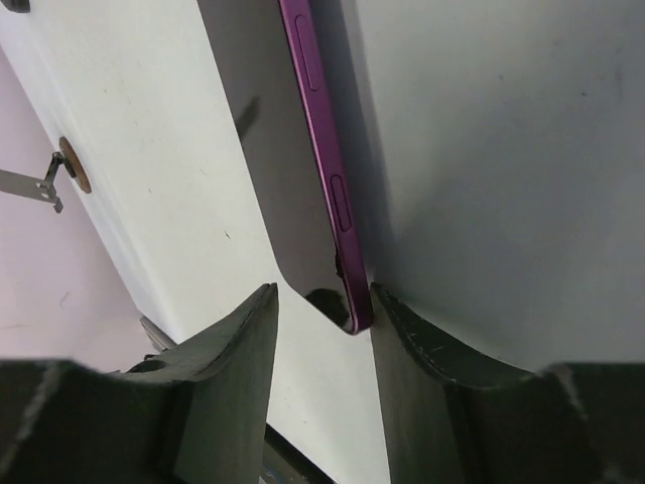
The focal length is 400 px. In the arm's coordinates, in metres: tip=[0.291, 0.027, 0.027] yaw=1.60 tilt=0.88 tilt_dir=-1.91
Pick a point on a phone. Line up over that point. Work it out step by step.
Phone: at (263, 39)
Spot straight below the gripper: (326, 287)
Gap right in the picture ≈ -0.032 m
Gap up in the picture ≈ 0.082 m
Picture right, in the arm's axes = (cos(yaw), sin(yaw)) = (cos(1.60), sin(1.60)) = (-0.029, 1.000)
Picture up, in the arm's axes = (-sin(yaw), cos(yaw)) = (-1.000, -0.029)
Move = gap right × picture right + gap up × picture up = -0.032 × (-0.029, 1.000) + 0.082 × (-1.000, -0.029) = (-0.081, -0.034) m
New position = tip + move = (0.291, 0.027) + (-0.081, -0.034) = (0.210, -0.007) m
Length of the move = √((-0.081)² + (-0.034)²) = 0.088 m
Already lined up (within 0.02 m)? 0.088 ≥ 0.02, so no
